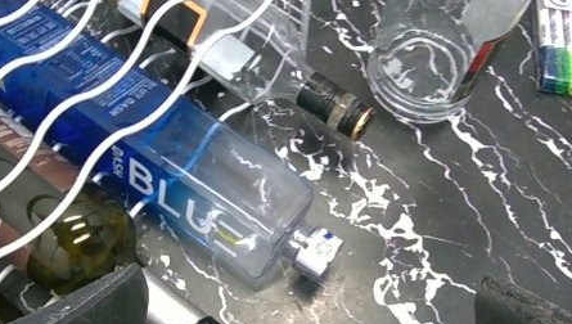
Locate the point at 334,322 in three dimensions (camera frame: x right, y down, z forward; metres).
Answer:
(0.036, 0.116, 0.395)

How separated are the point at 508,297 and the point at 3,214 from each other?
1.032ft

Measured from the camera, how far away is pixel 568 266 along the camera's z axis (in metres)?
0.419

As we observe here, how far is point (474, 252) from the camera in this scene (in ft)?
1.382

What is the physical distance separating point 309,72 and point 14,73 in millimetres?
204

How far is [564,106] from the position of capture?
483mm

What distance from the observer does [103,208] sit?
0.365 meters

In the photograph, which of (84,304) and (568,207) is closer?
(84,304)

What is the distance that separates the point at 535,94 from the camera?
19.18 inches

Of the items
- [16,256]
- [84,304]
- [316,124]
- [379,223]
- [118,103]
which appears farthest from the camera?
[316,124]

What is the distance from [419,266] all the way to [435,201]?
2.23 inches

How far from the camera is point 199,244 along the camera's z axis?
0.419 metres

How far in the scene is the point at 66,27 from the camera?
1.353 ft

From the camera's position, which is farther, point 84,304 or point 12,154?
point 12,154

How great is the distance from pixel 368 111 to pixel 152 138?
0.495 ft

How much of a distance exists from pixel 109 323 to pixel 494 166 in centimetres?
39.5

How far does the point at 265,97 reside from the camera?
44.6cm

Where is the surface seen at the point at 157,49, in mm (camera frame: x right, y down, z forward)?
(-107, -93, 481)

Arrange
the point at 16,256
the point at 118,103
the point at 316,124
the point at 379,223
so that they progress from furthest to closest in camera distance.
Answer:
the point at 316,124, the point at 379,223, the point at 118,103, the point at 16,256

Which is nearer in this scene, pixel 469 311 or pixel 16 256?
pixel 16 256

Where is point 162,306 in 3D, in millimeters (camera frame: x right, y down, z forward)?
(-76, 90, 343)

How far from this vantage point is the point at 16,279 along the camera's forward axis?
378 mm

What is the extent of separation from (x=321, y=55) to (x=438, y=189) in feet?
0.510
